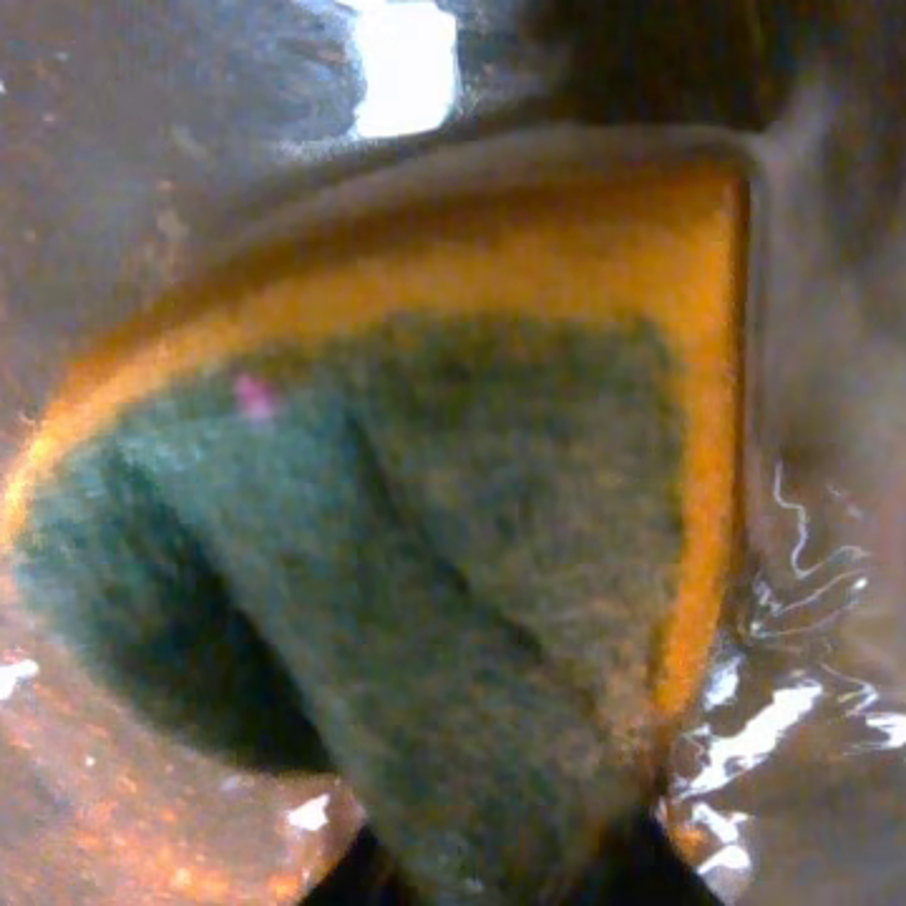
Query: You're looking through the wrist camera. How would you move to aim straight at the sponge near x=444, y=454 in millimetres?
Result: Left by 5 millimeters, then up by 45 millimeters
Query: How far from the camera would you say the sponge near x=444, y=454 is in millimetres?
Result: Roughly 61 millimeters
